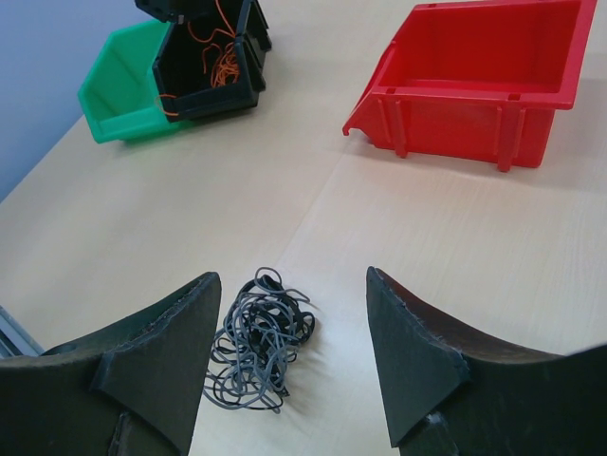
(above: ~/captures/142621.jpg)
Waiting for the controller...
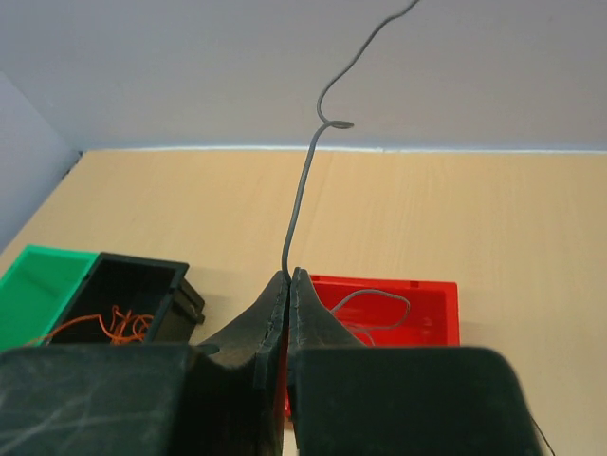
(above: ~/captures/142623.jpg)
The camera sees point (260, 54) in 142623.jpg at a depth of 47.0 centimetres.
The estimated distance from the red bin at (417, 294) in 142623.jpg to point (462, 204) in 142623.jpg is 18.5 centimetres.
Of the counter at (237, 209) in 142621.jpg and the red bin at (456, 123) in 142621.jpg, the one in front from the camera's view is the red bin.
